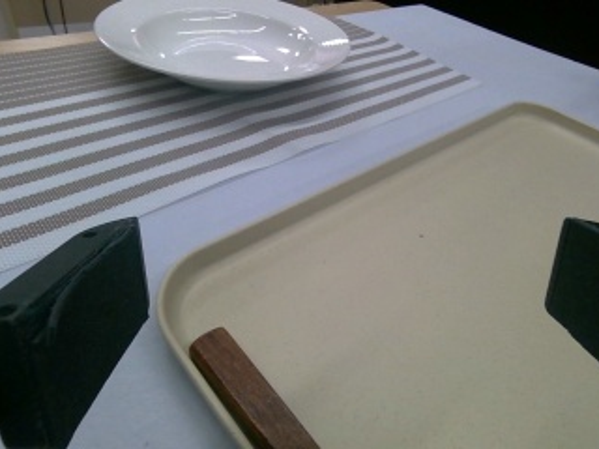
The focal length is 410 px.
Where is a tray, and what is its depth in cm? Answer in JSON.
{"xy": [373, 292], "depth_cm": 19.8}
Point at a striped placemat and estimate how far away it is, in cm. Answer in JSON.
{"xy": [64, 139], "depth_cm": 26.0}
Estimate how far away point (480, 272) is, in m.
0.219
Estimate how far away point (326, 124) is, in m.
0.319
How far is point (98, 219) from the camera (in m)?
0.212
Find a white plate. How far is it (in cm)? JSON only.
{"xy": [227, 43], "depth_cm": 39.2}
